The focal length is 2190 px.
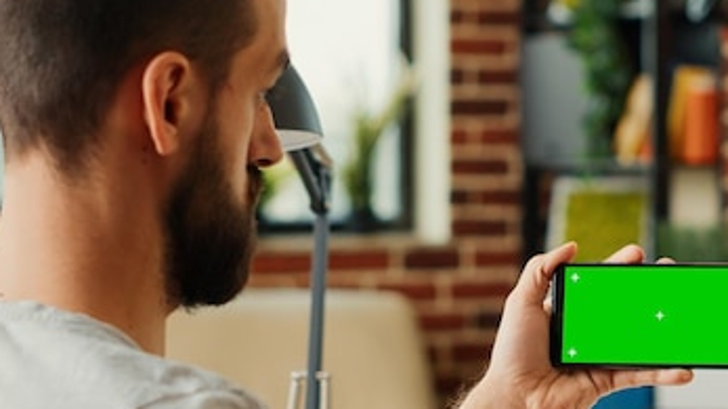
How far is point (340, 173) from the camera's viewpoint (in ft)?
18.3

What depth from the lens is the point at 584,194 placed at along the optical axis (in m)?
5.39

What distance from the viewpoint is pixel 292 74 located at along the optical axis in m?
2.05

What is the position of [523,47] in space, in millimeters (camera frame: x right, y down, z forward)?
(409, -404, 5617)

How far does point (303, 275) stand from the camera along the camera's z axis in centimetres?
546

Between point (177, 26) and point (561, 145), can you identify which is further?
point (561, 145)

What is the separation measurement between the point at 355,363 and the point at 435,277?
506 millimetres

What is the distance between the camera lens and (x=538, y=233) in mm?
5658

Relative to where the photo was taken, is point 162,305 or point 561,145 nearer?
point 162,305

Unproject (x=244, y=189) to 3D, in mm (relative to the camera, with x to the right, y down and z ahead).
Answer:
(-76, -9, 1399)

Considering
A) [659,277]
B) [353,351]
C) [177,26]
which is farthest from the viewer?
[353,351]

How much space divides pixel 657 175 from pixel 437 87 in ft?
2.65

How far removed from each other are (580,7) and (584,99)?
0.96ft

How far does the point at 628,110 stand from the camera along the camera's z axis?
5295mm

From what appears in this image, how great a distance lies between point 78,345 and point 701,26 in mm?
4064

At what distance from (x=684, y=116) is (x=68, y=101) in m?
3.89

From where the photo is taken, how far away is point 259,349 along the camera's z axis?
5.01 metres

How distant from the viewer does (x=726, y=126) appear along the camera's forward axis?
5.10 m

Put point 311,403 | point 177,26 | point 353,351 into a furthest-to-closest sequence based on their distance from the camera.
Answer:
1. point 353,351
2. point 311,403
3. point 177,26

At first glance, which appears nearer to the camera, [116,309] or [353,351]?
[116,309]

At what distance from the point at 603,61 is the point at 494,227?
0.64 metres

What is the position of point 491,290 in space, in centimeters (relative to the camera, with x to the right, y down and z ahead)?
(33, 22, 565)

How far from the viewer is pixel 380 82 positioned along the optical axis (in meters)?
5.73
